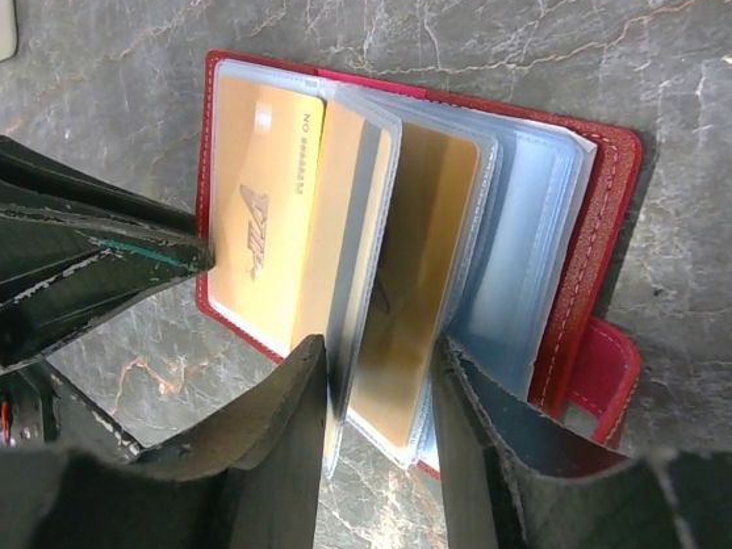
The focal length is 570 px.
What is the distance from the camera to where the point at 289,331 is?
190mm

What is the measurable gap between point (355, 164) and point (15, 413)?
432mm

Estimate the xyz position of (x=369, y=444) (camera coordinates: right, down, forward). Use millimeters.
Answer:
(1, 56, 186)

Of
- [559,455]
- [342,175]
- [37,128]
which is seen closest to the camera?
[559,455]

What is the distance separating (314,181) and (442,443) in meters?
0.084

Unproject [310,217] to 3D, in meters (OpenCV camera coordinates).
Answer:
(-0.016, -0.017, 0.170)

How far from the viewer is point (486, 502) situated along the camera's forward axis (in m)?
0.071

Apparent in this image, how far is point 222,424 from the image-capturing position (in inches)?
3.49

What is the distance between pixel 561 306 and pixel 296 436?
0.065m

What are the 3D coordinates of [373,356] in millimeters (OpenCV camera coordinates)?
(2, 23, 158)

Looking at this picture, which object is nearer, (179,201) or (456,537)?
(456,537)

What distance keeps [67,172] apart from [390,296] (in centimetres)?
13.4

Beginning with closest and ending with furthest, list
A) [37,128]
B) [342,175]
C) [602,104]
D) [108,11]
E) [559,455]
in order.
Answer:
[559,455], [602,104], [342,175], [108,11], [37,128]

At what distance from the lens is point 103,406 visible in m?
0.346

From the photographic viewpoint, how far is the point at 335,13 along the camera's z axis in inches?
6.82

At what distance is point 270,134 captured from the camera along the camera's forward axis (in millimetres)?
182

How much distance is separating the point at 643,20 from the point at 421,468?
0.421 feet

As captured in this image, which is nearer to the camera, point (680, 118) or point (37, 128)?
point (680, 118)

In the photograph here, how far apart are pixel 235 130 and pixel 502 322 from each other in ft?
0.378

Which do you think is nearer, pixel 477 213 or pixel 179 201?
pixel 477 213

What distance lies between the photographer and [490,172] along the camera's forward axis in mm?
125

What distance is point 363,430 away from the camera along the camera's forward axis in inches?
6.52

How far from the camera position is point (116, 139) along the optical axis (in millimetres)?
289
